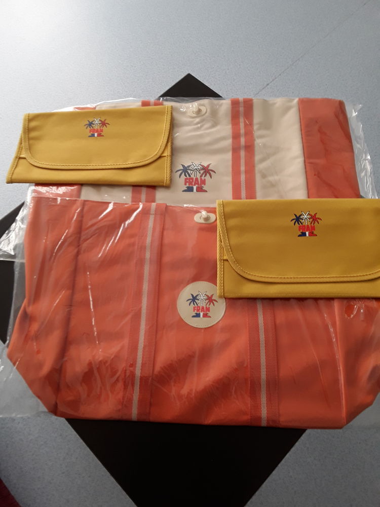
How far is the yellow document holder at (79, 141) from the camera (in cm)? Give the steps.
Endpoints: (17, 144), (171, 147)
Real size: about 25.3 cm
Apparent size = sqrt((171 - 17)^2 + (147 - 144)^2) = 154 px
Focal length: about 390 px
Distance = focal length * real size / apparent size = 390 * 25.3 / 154 = 64.1 cm
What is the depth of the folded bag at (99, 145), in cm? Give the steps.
Endpoints: (17, 145), (171, 145)
Real size: about 25.2 cm
Apparent size = 171 - 17 = 154 px
Distance = focal length * real size / apparent size = 390 * 25.2 / 154 = 63.8 cm
